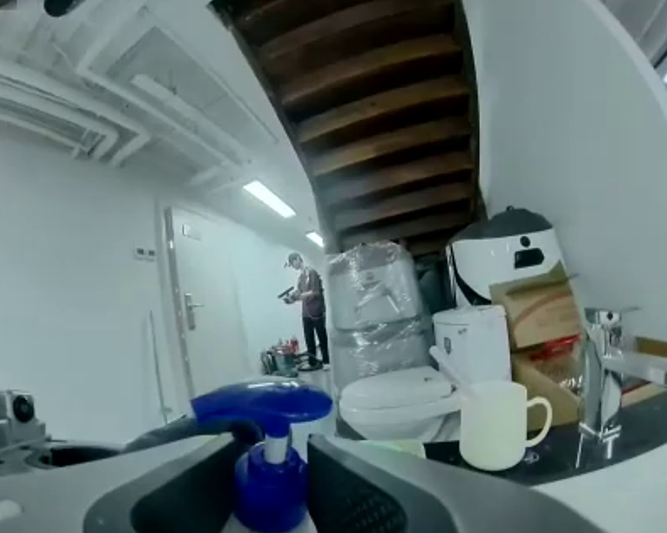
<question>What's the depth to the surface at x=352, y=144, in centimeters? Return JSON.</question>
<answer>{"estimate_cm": 181.5}</answer>
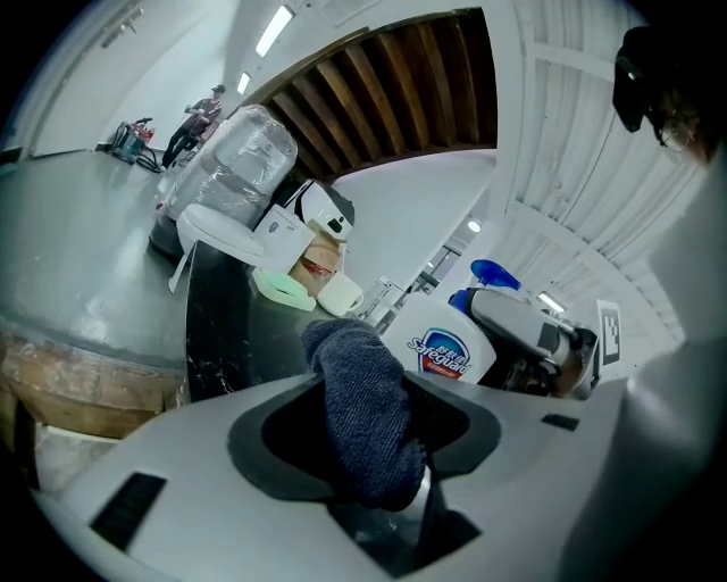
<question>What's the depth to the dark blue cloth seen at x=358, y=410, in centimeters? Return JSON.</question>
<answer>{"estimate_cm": 7.2}</answer>
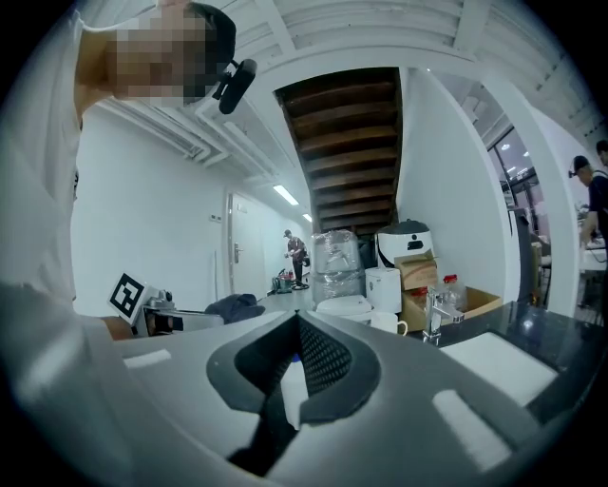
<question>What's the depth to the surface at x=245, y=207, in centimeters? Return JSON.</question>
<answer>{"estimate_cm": 256.6}</answer>
